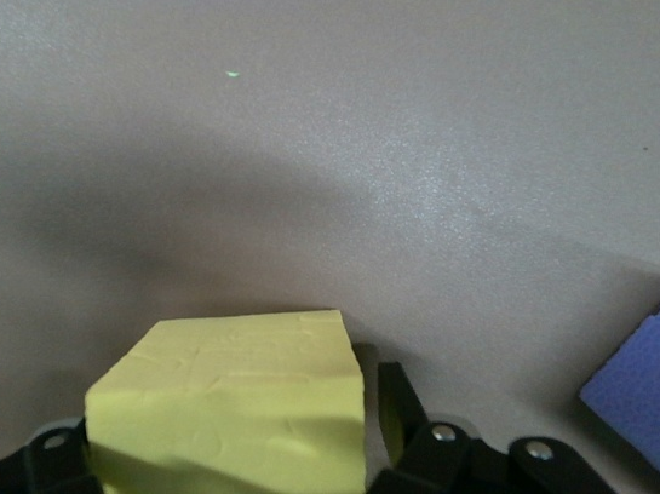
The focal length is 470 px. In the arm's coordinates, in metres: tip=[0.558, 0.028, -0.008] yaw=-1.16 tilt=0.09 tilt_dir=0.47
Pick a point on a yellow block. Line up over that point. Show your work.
Yellow block: at (231, 409)
Going straight down, the gripper lands at: (263, 375)
Offset right in the picture ~ -0.003 m
Offset up in the picture ~ 0.018 m (measured parallel to the ground, though from here the point appears below the landing spot)
Picture right, in the arm's axes = (cos(yaw), sin(yaw)) = (cos(-1.16), sin(-1.16)) = (0.399, -0.917)
Picture up, in the arm's axes = (-sin(yaw), cos(yaw)) = (0.917, 0.399)
Move = offset right * picture right + offset up * picture up = -0.003 * (0.399, -0.917) + 0.018 * (0.917, 0.399) = (0.015, 0.010) m
Goal = tip + move = (0.558, 0.028) + (0.015, 0.010) = (0.573, 0.038) m
Length of the move = sqrt(0.015**2 + 0.010**2) = 0.018 m
Lined up already (within 0.02 m)? 0.018 < 0.02, so yes
